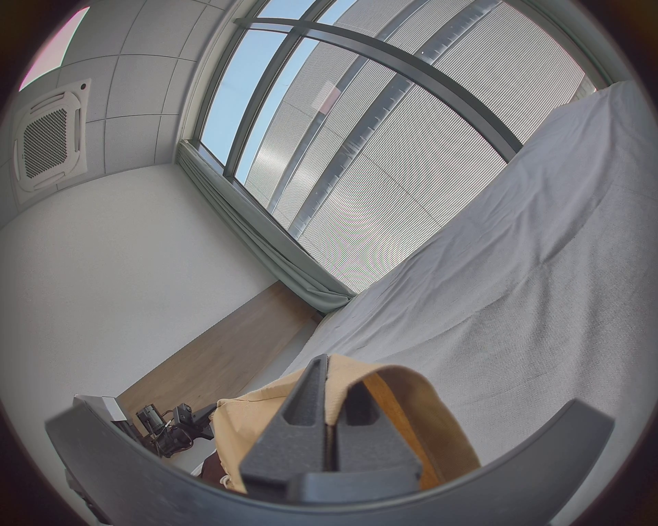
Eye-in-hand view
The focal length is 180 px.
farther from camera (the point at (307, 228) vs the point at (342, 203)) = the point at (307, 228)
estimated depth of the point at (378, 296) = 776 millimeters
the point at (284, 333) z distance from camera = 1134 millimeters
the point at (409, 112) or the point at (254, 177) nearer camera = the point at (409, 112)
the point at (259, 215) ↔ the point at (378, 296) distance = 1035 millimeters
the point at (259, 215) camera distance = 1271 millimeters
